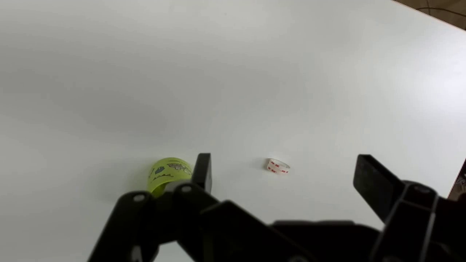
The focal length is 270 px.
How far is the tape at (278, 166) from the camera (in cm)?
56.3
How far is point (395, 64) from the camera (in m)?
0.565
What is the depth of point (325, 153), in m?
0.587
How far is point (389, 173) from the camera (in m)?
0.130
